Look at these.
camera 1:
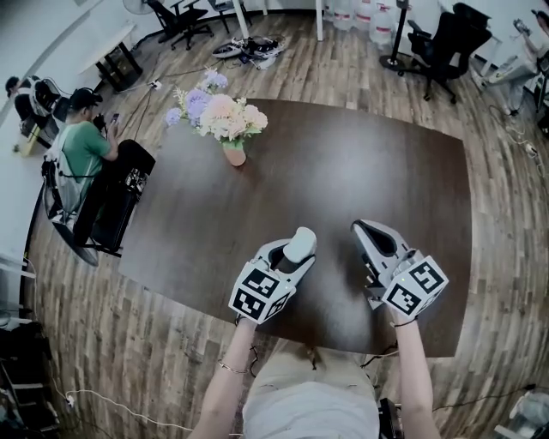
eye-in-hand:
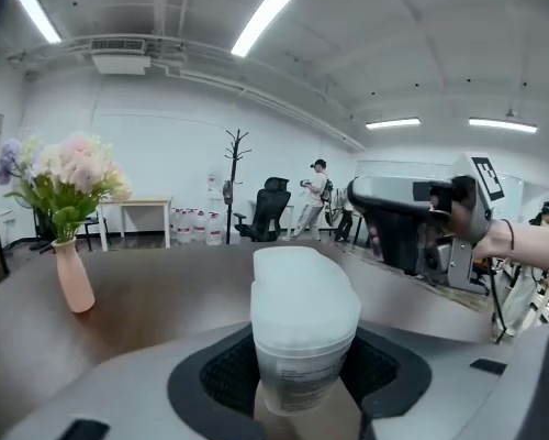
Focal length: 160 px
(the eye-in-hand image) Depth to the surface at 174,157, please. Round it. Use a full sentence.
The distance from the camera to the surface at 174,157 is 2.6 m.
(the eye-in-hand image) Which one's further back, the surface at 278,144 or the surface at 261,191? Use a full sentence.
From the camera's viewpoint, the farther of the surface at 278,144 and the surface at 261,191 is the surface at 278,144.
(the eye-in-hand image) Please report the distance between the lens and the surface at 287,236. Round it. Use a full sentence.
The range from the camera to the surface at 287,236 is 3.4 m.
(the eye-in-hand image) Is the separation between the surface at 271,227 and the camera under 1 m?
no
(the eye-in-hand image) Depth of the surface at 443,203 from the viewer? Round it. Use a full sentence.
Seen from the camera, the surface at 443,203 lies at a depth of 0.1 m.
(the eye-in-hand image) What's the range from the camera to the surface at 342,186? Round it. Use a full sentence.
The estimated depth of the surface at 342,186 from the camera is 4.7 m.
